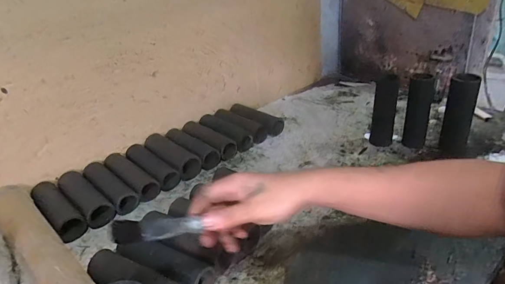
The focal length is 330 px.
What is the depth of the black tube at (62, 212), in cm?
68.9
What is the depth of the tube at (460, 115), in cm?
76.5
